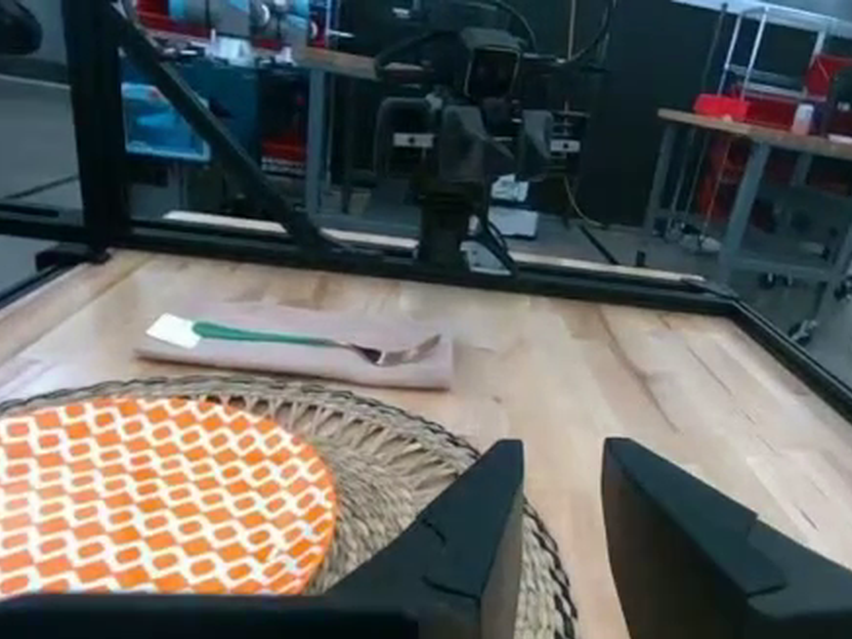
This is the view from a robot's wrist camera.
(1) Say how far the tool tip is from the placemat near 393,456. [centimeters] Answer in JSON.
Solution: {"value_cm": 30.7}
